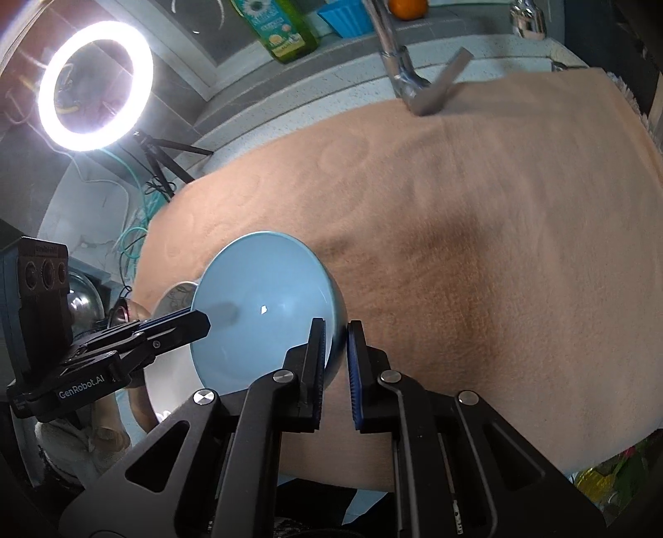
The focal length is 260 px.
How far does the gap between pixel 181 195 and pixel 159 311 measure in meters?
0.278

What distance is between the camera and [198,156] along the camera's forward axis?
52.9 centimetres

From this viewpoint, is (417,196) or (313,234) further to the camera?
(313,234)

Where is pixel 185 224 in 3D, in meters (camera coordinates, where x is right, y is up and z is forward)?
(-0.254, 0.065, 0.386)

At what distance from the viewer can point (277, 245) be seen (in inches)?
5.78

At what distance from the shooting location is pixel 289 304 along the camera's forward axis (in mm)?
159

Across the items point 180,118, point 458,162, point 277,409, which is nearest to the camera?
point 277,409

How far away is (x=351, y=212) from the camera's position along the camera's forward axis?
0.793 ft

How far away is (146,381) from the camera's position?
0.229 m

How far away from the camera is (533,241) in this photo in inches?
6.31

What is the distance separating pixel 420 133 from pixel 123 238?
0.635 m

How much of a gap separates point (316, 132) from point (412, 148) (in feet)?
0.467

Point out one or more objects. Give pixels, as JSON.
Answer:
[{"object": "ring light", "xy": [95, 87]}]

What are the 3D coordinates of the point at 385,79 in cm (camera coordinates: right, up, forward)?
(9.2, 32.0, 35.7)

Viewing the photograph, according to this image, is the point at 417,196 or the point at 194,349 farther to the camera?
the point at 417,196

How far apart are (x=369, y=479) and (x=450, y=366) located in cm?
11.5

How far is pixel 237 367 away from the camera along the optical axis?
0.152 metres

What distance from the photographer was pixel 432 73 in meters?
0.318
